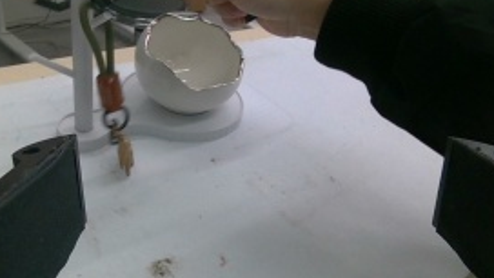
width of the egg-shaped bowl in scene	5 inches.
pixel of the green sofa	Not visible.
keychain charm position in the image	(126, 153)
